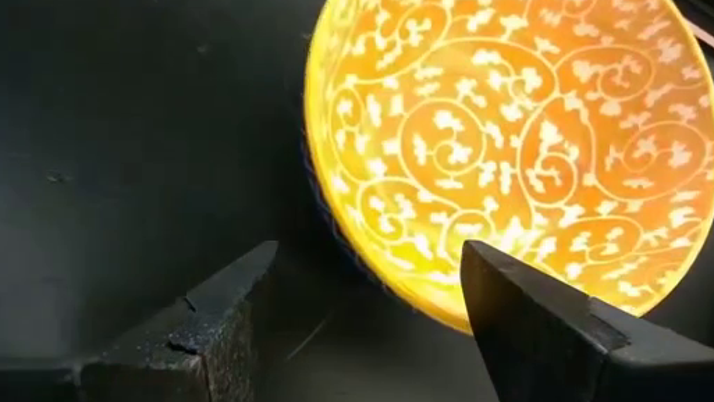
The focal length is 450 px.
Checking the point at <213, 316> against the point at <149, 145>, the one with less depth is the point at <213, 316>.
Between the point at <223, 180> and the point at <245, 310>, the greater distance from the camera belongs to the point at <223, 180>.
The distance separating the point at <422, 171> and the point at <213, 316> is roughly 105 millimeters.
